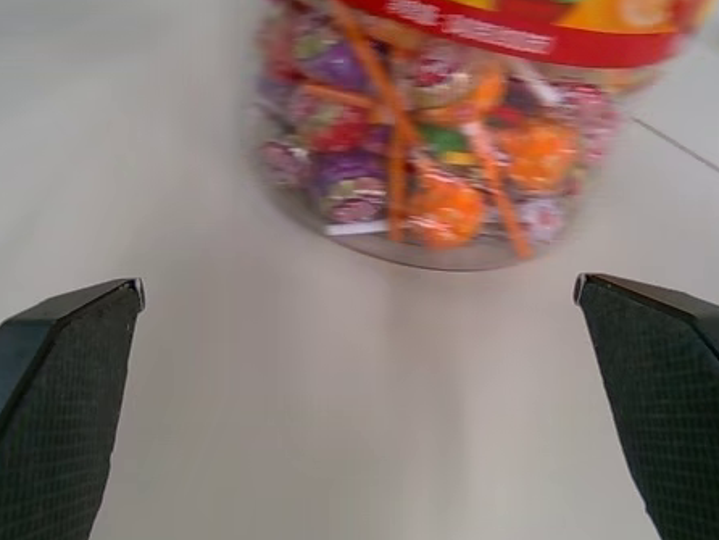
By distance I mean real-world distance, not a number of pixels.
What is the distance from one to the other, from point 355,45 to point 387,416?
98mm

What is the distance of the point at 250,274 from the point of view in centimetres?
19.1

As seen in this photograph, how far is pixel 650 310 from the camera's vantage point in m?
0.084

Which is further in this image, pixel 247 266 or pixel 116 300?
pixel 247 266

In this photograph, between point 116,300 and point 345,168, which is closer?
point 116,300

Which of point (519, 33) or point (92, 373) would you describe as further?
point (519, 33)

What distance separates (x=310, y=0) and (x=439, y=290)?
9.3cm

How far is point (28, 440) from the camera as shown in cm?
6.2

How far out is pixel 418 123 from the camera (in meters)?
0.179

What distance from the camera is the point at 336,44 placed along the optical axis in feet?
0.562

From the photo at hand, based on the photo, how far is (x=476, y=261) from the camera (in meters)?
0.207

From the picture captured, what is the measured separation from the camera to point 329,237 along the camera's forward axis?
0.207 metres

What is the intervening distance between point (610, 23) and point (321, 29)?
0.239 ft

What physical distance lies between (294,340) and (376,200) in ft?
0.168

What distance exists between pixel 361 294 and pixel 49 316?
0.410ft

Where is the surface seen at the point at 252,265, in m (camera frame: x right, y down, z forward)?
(-0.033, -0.002, 0.194)

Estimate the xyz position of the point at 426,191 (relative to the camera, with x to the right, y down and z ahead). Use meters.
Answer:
(0.020, -0.024, 0.192)

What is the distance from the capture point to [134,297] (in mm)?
102

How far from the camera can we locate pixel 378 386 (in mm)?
169

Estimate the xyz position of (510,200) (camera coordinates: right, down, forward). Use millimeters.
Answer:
(46, -21, 195)
